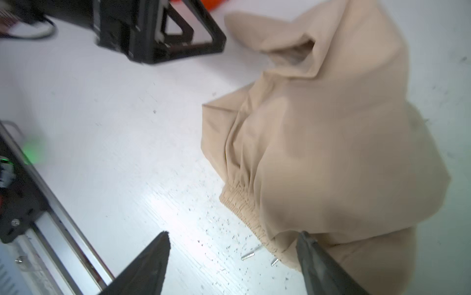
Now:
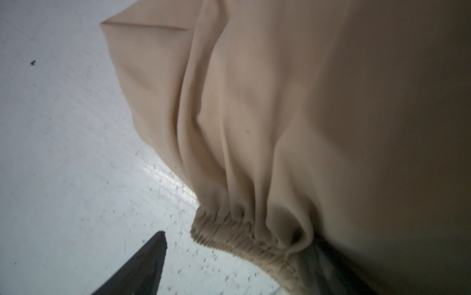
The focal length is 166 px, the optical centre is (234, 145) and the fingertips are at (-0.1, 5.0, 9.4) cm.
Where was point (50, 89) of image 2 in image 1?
[159, 124]
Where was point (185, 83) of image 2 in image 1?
[231, 131]
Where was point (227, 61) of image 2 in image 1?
[249, 126]
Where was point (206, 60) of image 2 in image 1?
[241, 123]
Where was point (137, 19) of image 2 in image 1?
[216, 104]
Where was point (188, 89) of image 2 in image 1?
[233, 134]
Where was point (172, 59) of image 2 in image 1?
[228, 122]
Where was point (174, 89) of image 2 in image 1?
[227, 133]
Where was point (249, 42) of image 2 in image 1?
[257, 121]
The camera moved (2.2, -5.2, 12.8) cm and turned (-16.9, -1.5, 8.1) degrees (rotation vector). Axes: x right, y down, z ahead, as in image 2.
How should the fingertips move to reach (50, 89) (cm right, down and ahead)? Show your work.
Same point in image 1: (159, 124)
Lens distortion: small
Corrected for the turn = (159, 124) rotated by (16.9, 1.5, -8.1) degrees = (153, 83)
Shift in x = 153 − 50 = 103 px
Pixels from centre = 153 − 234 = -81 px
Depth = (focal length × move right − pixels from centre × move ahead) / shift = (166 × 2.2 − (-81) × 12.8) / 103 = (365.2 − (-1036.8)) / 103 = 1402 / 103 = 13.6 cm
Right of the camera ≈ -15.2 cm
Down from the camera ≈ -4.3 cm
From the fingertips = (right, down, depth) − fingertips = (-15.2, -4.3, 13.6) − (-0.1, 5.0, 9.4) = (-15.1, -9.3, 4.2) cm
Between the fingers? no
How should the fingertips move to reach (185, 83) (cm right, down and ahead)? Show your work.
Same point in image 1: (231, 131)
Lens distortion: small
Corrected for the turn = (231, 131) rotated by (16.9, 1.5, -8.1) degrees = (230, 79)
Shift in x = 230 − 185 = 45 px
Pixels from centre = 230 − 234 = -4 px
Depth = (focal length × move right − pixels from centre × move ahead) / shift = (166 × 2.2 − (-4) × 12.8) / 45 = (365.2 − (-51.2)) / 45 = 416.4 / 45 = 9.3 cm
Right of the camera ≈ -2.8 cm
Down from the camera ≈ -3.2 cm
From the fingertips = (right, down, depth) − fingertips = (-2.8, -3.2, 9.3) − (-0.1, 5.0, 9.4) = (-2.7, -8.2, -0.1) cm
Between the fingers? no
